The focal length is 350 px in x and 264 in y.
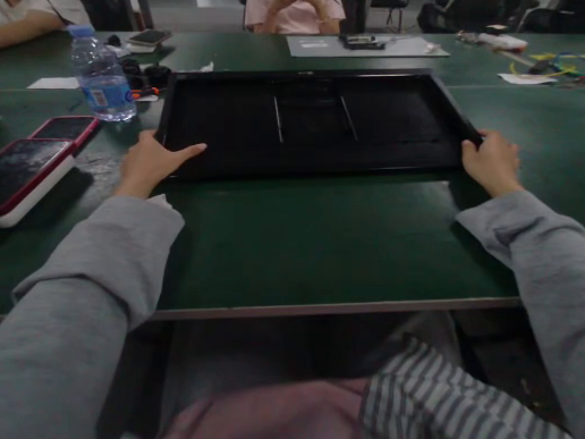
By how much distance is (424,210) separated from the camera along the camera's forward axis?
42.6 centimetres

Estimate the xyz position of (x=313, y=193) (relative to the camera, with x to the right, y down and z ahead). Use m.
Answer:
(0.026, -0.046, 0.446)

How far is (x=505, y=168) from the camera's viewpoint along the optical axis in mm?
434

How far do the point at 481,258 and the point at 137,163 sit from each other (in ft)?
1.350

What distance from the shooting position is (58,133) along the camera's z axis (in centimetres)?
57.9

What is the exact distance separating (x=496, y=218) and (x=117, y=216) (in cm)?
38.4

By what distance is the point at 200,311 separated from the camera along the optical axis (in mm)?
328

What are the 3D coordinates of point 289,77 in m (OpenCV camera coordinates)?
(-0.005, -0.351, 0.601)

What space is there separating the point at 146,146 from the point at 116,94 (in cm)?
21.9

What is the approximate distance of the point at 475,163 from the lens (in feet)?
1.479

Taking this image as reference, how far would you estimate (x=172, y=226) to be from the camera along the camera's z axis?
378mm

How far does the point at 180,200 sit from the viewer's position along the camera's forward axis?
0.435 metres

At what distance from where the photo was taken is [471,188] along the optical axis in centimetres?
45.9

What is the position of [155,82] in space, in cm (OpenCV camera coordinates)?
(-30.7, -40.2, 70.9)

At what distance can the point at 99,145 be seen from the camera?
540 mm
